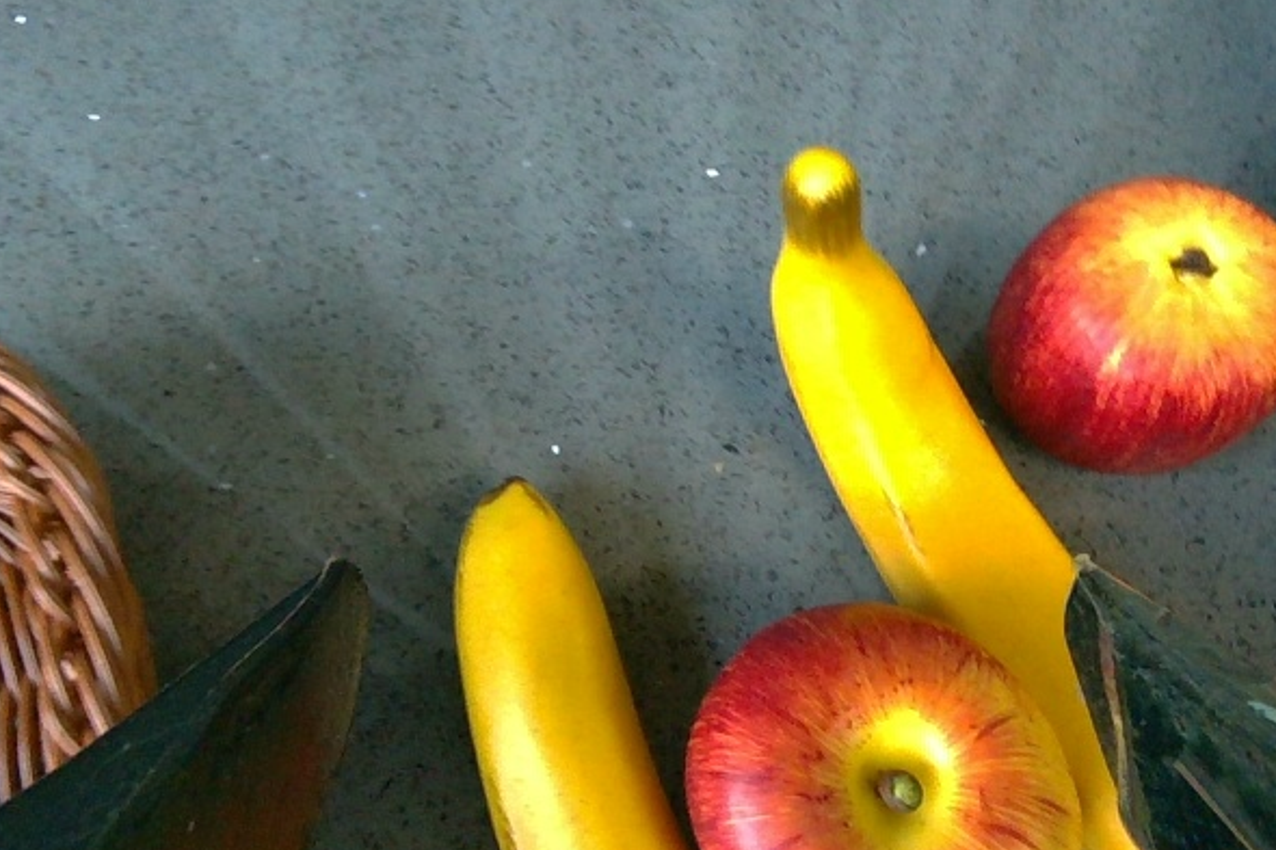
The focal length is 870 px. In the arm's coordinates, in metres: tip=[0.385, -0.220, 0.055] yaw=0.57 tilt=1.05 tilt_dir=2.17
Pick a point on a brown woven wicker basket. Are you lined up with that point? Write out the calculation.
Brown woven wicker basket: at (42, 626)
Spot straight below the gripper: (686, 716)
Error right in the picture ≈ -0.124 m
Error up in the picture ≈ 0.013 m
Picture right, in the arm's axes = (cos(yaw), sin(yaw)) = (cos(0.57), sin(0.57)) = (0.842, 0.540)
Picture up, in the arm's axes = (-sin(yaw), cos(yaw)) = (-0.540, 0.842)
Move = error right · picture right + error up · picture up = -0.124 · (0.842, 0.540) + 0.013 · (-0.540, 0.842) = (-0.111, -0.056) m
Goal = tip + move = (0.385, -0.220) + (-0.111, -0.056) = (0.274, -0.276) m
Distance to move = √((-0.111)² + (-0.056)²) = 0.124 m
Lined up (within 0.02 m)? 0.124 ≥ 0.02, so no
